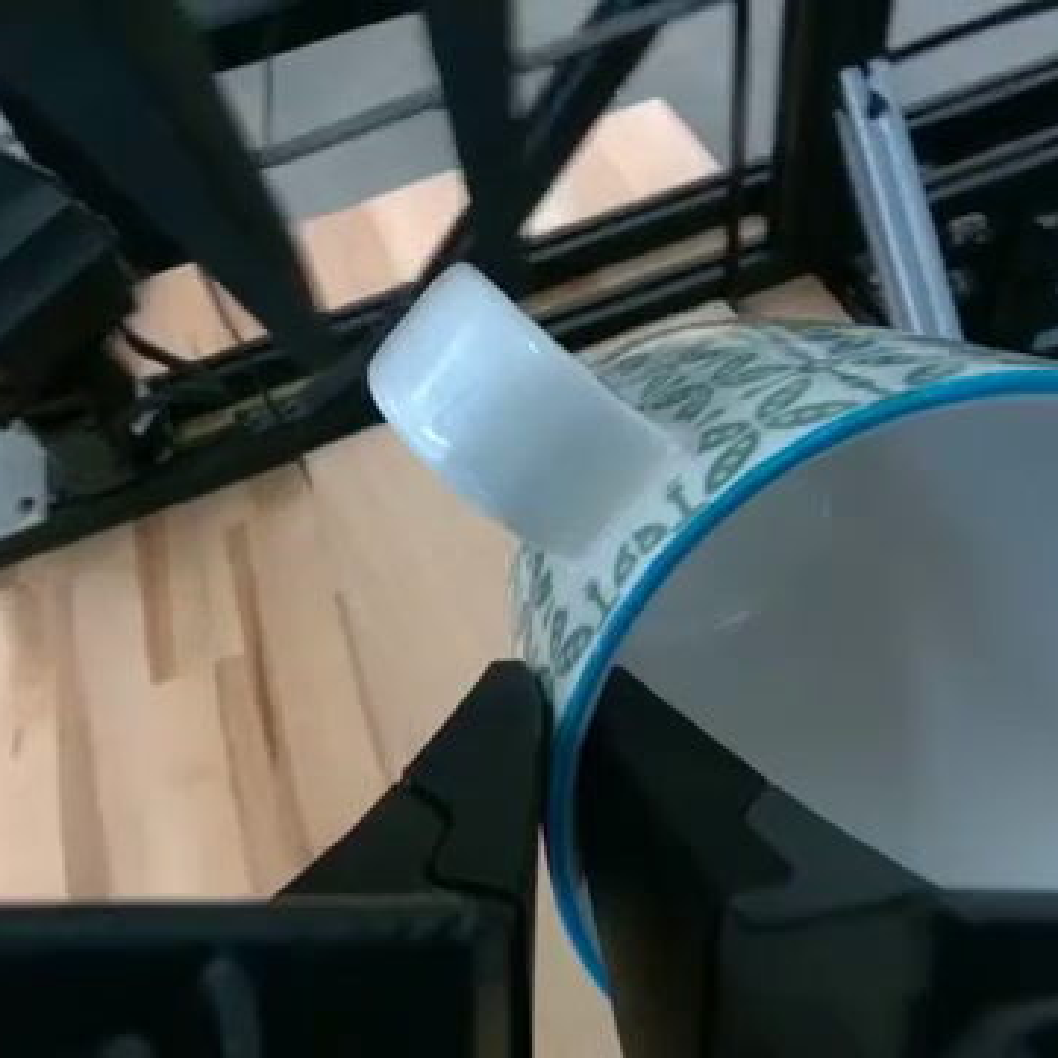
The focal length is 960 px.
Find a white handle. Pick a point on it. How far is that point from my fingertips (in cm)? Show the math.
Where the fingertips would meet: at (552, 704), depth ≈ 11.0 cm
White handle: at (498, 407), depth ≈ 10.0 cm
Ahead = object depth − fingertip depth = 10.0 − 11.0 = -1.0 cm
Right of the fingertips ≈ -0.7 cm
Down from the fingertips ≈ -3.3 cm
Total distance = √(ahead² + right² + down²) = √((-1.0)² + (-0.7)² + (-3.3)²) = 3.5 cm
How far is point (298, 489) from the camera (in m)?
0.467
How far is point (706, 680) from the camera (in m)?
0.140
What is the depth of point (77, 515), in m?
0.461
